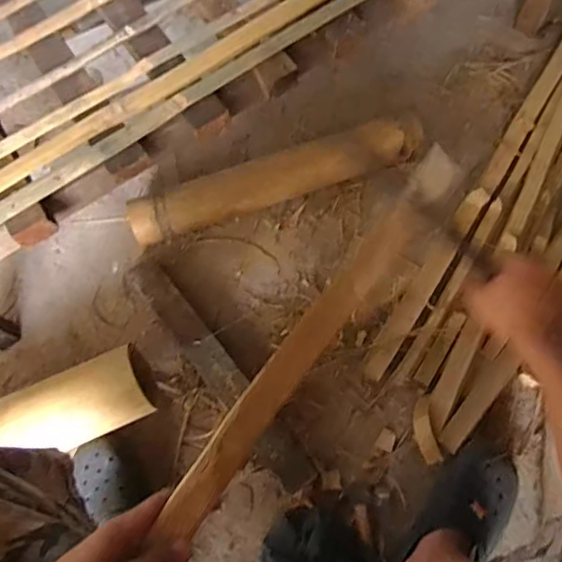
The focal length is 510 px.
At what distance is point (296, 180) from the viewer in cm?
104.7

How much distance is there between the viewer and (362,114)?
44.52 inches

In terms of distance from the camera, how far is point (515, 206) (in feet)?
3.192

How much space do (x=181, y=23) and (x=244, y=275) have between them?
446mm

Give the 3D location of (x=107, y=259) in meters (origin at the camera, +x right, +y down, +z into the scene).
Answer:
(-0.350, -0.044, 1.037)

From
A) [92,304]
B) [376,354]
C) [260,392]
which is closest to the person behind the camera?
[260,392]

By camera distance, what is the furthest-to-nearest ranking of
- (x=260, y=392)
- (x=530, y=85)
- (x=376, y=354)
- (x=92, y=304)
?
(x=530, y=85)
(x=92, y=304)
(x=376, y=354)
(x=260, y=392)

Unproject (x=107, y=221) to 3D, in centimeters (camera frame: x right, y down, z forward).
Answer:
(-35.9, -12.2, 105.7)

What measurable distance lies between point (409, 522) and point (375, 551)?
2.73 inches

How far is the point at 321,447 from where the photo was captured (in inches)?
34.13

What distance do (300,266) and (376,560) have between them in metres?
0.520

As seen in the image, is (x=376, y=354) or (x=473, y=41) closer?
(x=376, y=354)

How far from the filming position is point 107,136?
0.757 m

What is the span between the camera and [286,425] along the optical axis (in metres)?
0.852

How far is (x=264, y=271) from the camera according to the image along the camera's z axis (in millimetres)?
1001

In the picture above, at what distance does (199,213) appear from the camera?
987 millimetres

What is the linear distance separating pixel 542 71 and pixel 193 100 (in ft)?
2.585

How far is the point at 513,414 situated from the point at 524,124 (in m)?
0.584

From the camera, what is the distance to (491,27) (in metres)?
1.181

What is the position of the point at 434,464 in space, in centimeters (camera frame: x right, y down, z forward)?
(24.6, 29.4, 82.3)

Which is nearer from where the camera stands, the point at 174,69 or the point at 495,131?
the point at 174,69

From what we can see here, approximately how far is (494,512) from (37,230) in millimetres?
781
